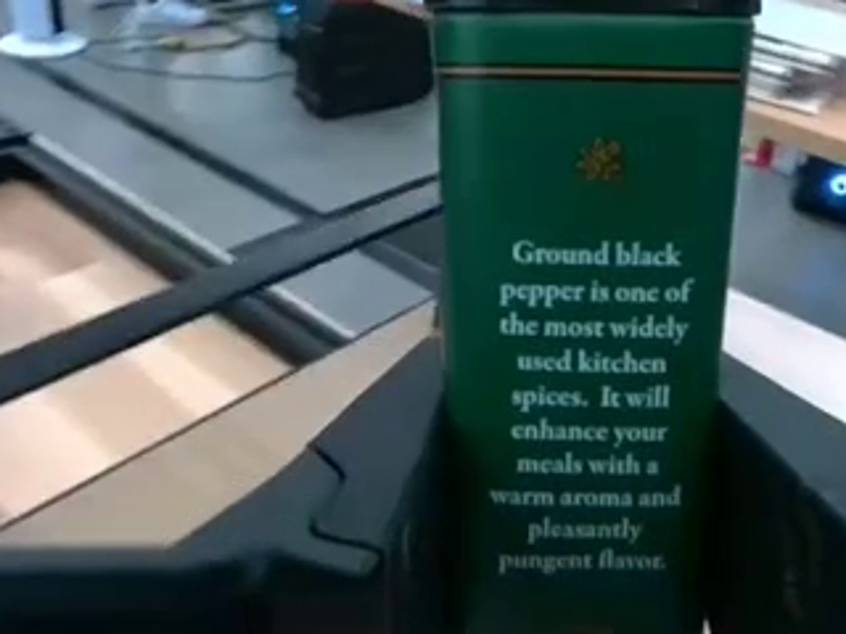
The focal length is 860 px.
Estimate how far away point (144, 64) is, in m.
3.05
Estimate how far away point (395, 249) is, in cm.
210.0
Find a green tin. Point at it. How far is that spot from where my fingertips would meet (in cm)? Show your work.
Where the fingertips would meet: at (566, 371), depth ≈ 10.9 cm
Green tin: at (588, 35), depth ≈ 7.3 cm
Ahead = object depth - fingertip depth = 7.3 - 10.9 = -3.6 cm
Right of the fingertips ≈ -0.2 cm
Down from the fingertips ≈ -3.5 cm
Straight-line distance = √(ahead² + right² + down²) = √((-3.6)² + (-0.2)² + (-3.5)²) = 5.0 cm
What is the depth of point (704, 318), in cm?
8.0
